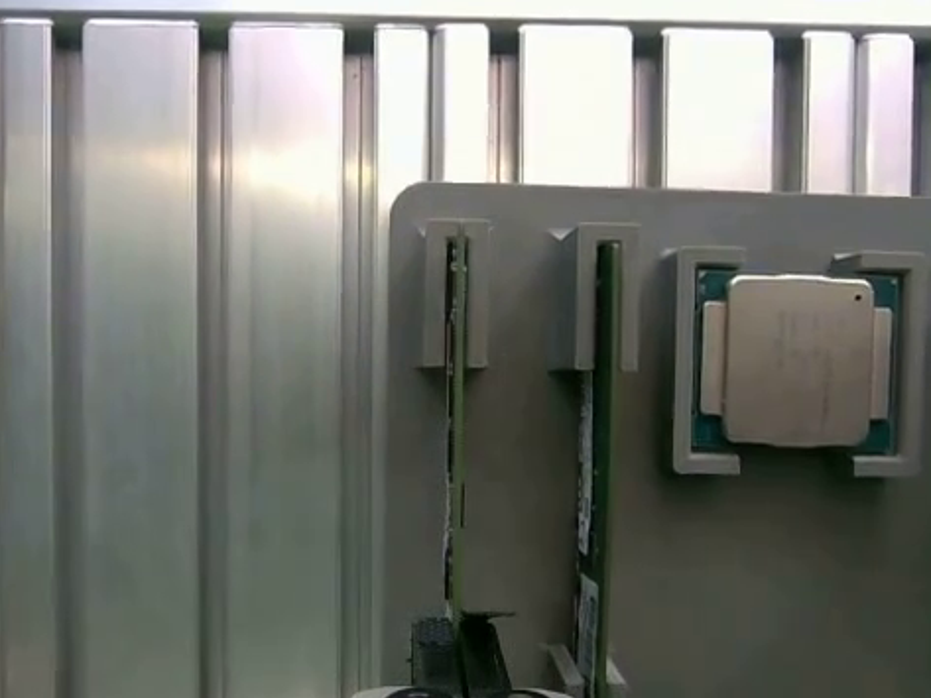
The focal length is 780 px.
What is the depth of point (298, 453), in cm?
21.4
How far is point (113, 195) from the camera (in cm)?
21.1
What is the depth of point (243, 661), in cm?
21.5
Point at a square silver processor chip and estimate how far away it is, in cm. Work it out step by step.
Location: (800, 329)
Opposite edges: (794, 447), (803, 276)
Size in pixels = √((803 - 794)² + (447 - 276)²) = 171 px
Real size ≈ 4.3 cm
Distance = focal length × real size / size in pixels = 780 × 4.3 / 171 = 19.6 cm
